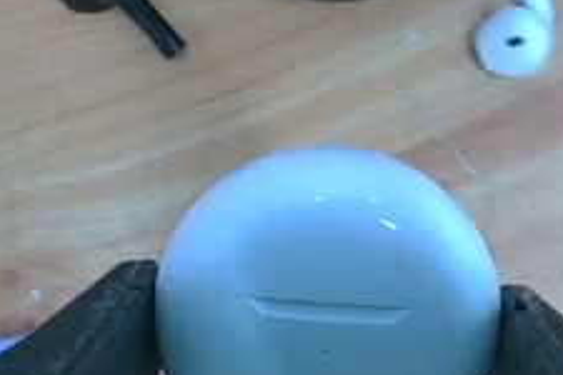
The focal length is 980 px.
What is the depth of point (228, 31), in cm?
22.4
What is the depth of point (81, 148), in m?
0.22
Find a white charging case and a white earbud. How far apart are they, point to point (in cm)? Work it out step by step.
White charging case: pixel (329, 281), depth ≈ 12.7 cm
White earbud: pixel (519, 33), depth ≈ 21.8 cm
Difference across the image ≈ 6.2 cm
Depth difference = 21.8 - 12.7 = 9.1 cm
Straight-line distance = √(difference across the image² + depth difference²) = √(6.2² + 9.1²) = 11.0 cm
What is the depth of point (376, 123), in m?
0.23
